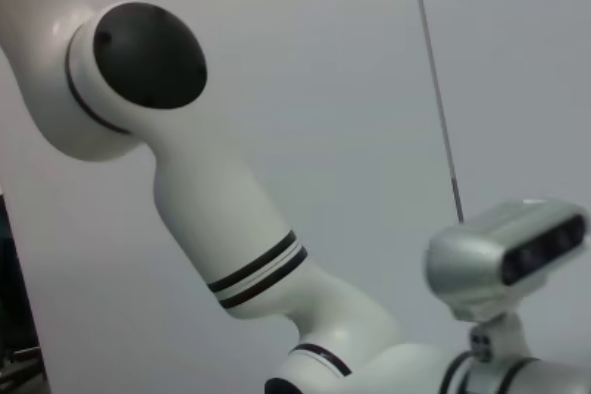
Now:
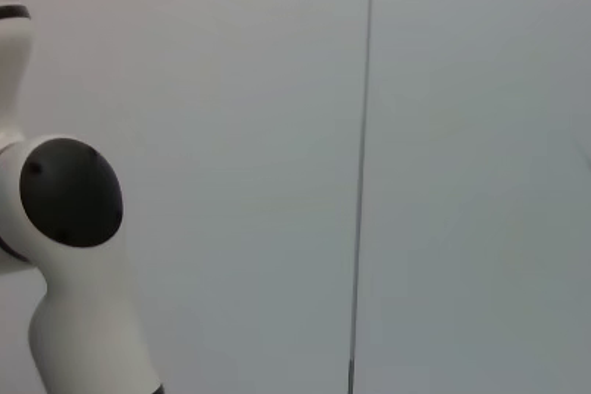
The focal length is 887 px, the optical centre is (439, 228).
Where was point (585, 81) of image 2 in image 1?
out of view
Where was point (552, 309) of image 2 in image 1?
out of view
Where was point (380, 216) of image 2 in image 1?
[449, 28]
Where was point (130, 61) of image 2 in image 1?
out of view
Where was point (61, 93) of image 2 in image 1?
out of view
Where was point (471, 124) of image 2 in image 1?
out of view
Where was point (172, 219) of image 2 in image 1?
[249, 78]
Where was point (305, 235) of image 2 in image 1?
[379, 65]
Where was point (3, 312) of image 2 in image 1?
[121, 200]
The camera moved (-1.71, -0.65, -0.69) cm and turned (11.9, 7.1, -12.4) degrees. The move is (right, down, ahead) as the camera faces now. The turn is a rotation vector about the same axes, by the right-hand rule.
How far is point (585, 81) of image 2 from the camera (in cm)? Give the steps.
Match in image 1: out of view, so can't triangulate
Depth ≈ 98.0 cm
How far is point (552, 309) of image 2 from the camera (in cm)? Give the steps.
Match in image 1: out of view, so can't triangulate
Depth ≈ 96.2 cm
